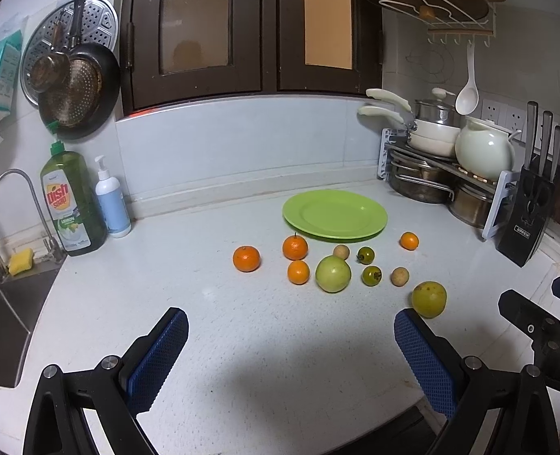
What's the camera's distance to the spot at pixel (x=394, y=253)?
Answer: 409 mm
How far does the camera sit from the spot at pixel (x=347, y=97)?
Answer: 640 mm
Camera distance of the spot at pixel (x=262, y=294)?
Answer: 337 mm
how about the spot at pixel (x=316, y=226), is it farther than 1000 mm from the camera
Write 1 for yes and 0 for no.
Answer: 0
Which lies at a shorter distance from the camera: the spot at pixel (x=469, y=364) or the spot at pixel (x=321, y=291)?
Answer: The spot at pixel (x=469, y=364)
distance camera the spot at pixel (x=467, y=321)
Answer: 259 mm
